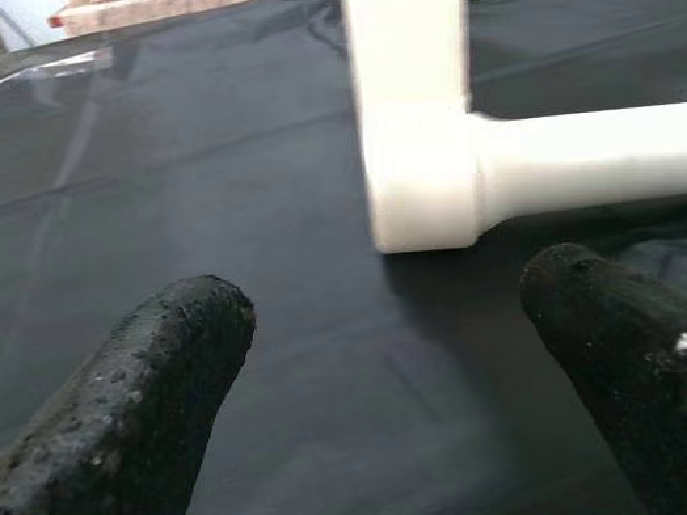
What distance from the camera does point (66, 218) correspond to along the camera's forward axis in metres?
0.268

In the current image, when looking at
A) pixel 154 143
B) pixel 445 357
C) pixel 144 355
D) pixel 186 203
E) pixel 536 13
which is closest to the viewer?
pixel 144 355

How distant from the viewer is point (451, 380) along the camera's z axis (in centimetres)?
14.5

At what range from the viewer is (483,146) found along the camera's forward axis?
0.544ft

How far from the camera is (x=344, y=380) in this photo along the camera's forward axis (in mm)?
152

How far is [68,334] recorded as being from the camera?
192 mm

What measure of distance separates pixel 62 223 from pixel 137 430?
0.232 metres

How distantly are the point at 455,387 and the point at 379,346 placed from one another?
0.027 m

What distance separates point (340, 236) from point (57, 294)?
113 mm

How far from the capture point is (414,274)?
18.3cm

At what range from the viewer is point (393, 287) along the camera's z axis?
0.180m

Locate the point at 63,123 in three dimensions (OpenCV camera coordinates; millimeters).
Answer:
(-206, -99, 398)

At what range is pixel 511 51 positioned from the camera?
0.375 metres

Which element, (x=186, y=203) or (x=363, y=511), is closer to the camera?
(x=363, y=511)

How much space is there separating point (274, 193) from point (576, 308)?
18.6cm

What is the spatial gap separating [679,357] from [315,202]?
18.9cm

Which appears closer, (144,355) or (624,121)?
(144,355)

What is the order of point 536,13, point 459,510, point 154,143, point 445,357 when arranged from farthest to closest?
1. point 536,13
2. point 154,143
3. point 445,357
4. point 459,510

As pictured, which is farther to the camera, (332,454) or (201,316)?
(332,454)

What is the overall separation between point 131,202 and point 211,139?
73 millimetres

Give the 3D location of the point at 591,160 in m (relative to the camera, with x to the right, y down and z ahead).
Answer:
(0.079, -0.031, 0.164)

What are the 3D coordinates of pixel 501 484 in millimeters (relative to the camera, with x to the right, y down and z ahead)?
(36, 51, 120)

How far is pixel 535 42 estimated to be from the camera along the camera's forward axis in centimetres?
38.5
